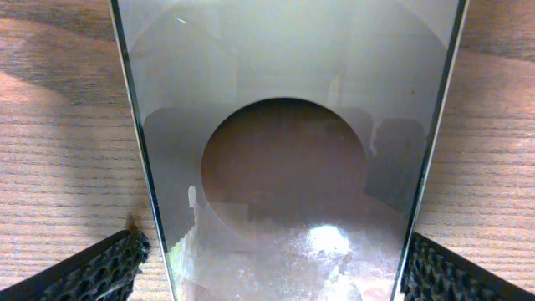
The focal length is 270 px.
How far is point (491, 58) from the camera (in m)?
0.071
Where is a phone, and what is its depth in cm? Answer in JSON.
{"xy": [287, 89], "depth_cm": 6.8}
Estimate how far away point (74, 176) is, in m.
0.086
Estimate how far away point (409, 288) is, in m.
0.091
